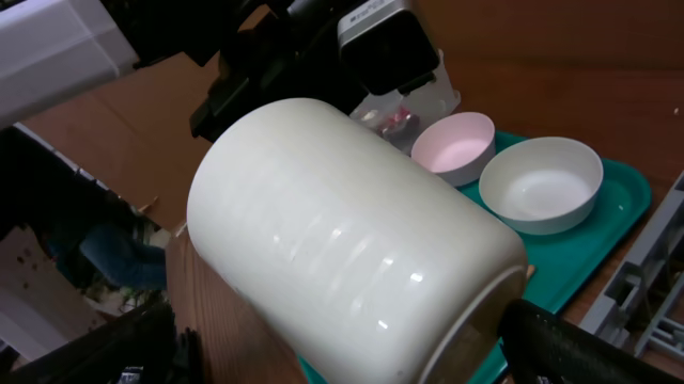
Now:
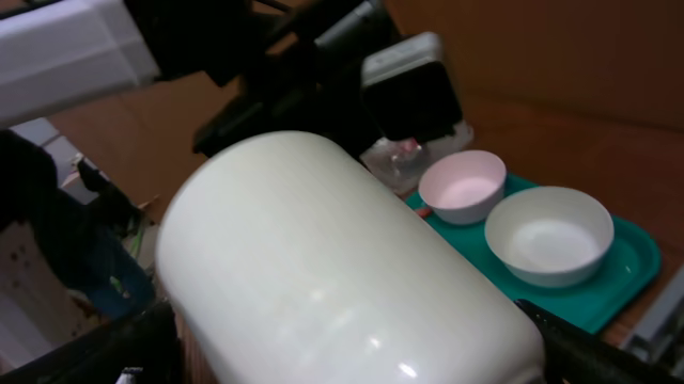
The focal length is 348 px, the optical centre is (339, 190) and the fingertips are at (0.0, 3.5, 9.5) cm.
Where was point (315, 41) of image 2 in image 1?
[288, 9]
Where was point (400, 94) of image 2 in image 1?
[375, 46]
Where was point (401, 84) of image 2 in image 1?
[375, 35]
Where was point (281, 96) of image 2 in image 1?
[265, 69]
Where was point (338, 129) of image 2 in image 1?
[325, 93]
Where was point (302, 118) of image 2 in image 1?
[290, 88]
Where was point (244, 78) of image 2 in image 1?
[223, 58]
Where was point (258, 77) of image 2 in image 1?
[236, 54]
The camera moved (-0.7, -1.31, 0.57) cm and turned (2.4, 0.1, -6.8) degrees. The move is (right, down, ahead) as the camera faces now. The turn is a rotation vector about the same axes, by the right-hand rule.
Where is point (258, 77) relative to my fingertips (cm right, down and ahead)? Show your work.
In image 1: (236, 54)
Lens distortion: small
Corrected for the turn = (236, 54) rotated by (-2.4, -0.1, 6.8) degrees = (253, 59)
Parallax in y = 59 - 77 = -18 px
Pixels from centre = 59 - 190 = -131 px
Depth = (focal length × move down - pixels from centre × move ahead) / parallax = (348 × (-1.31) - (-131) × 0.57) / (-18) = (-455.88 - (-74.67)) / (-18) = -381.21 / (-18) = 21.2 cm
Right of the camera = (x - centre x) × depth / focal length = (258 - 339) × 21.2 / 348 = -4.9 cm
Down from the camera = (y - centre y) × depth / focal length = (77 - 190) × 21.2 / 348 = -6.9 cm
From the fingertips = (right, down, depth) - fingertips = (-4.9, -6.9, 21.2) - (0.0, 3.5, 9.5) = (-4.9, -10.4, 11.7) cm
Would closing now pinch that exact spot? no
